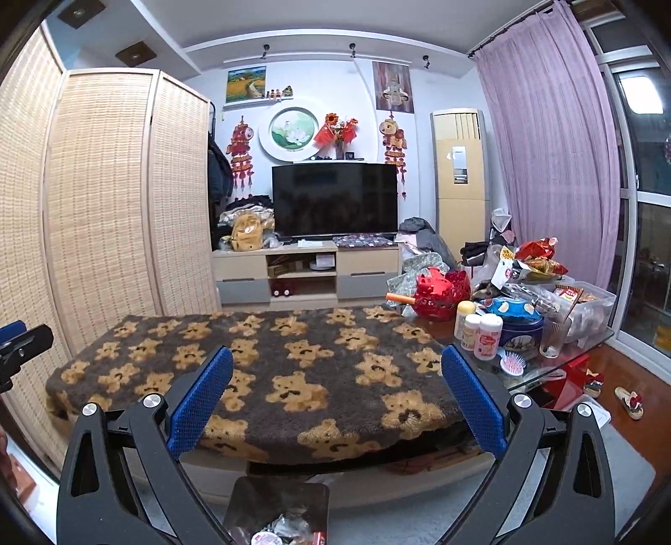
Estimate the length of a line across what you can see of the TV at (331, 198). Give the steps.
Real size ≈ 107.8 cm
Edges: (273, 201), (397, 196)
Apparent size = √((397 − 273)² + (201 − 196)²) = 124 px
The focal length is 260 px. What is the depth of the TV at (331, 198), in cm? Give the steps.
Distance = focal length × real size / apparent size = 260 × 107.8 / 124 = 226.0 cm
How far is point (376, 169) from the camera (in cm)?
212.7
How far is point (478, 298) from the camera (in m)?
0.706
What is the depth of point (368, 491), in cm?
50.1
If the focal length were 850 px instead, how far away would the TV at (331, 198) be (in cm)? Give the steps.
Distance = focal length × real size / apparent size = 850 × 107.8 / 124 = 739.0 cm
